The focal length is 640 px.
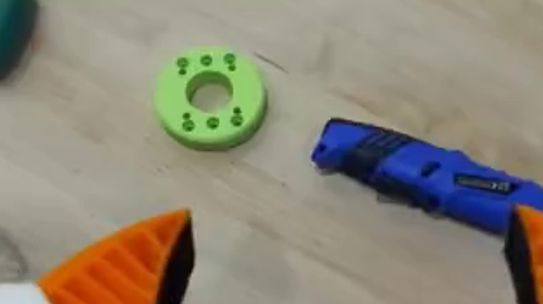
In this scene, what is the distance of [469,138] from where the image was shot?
0.53 meters

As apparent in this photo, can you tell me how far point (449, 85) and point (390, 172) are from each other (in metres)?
0.12

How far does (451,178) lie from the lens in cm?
46.9

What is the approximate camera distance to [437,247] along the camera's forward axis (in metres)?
0.49

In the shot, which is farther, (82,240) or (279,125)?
(279,125)

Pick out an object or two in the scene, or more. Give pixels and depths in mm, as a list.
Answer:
- blue screwdriver (444, 181): 469 mm
- dark green vegetable (2, 26): 540 mm
- lime-green disc (211, 98): 541 mm

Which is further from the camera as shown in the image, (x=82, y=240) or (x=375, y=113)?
(x=375, y=113)

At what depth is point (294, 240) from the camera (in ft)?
1.62

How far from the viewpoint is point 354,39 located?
56.9 centimetres

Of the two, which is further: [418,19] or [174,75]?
[418,19]

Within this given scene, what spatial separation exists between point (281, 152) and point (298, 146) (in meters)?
0.01

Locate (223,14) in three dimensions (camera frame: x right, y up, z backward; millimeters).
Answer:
(-41, 122, -579)

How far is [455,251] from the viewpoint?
488mm

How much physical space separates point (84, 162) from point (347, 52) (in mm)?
239

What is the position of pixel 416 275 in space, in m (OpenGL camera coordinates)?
(0.113, -0.096, -0.481)

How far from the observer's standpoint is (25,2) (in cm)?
56.0

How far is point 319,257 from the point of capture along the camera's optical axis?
488 mm

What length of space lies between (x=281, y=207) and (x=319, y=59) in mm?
140
